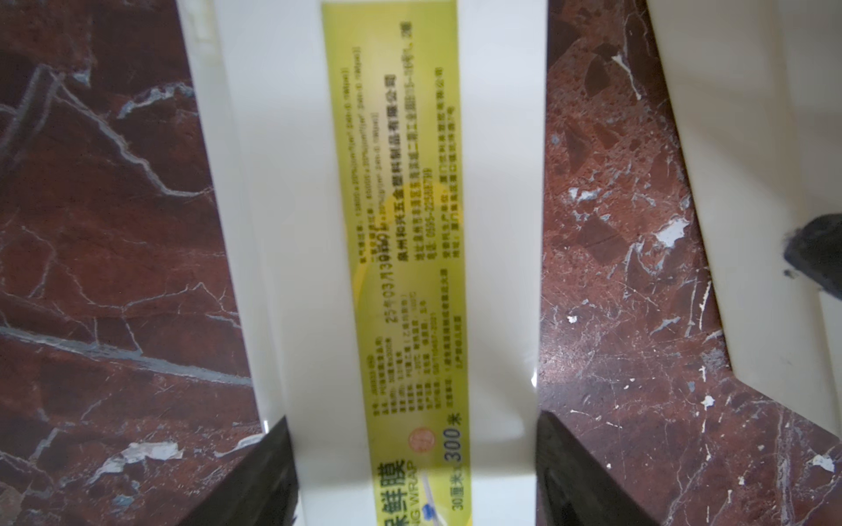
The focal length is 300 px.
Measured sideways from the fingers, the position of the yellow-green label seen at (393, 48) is 0.6cm to the left.
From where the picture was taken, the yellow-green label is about 6.5cm away.
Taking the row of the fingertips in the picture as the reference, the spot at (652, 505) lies below it.
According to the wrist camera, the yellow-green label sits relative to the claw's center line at 9.8cm up.
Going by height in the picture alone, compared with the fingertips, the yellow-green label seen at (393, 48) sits higher.
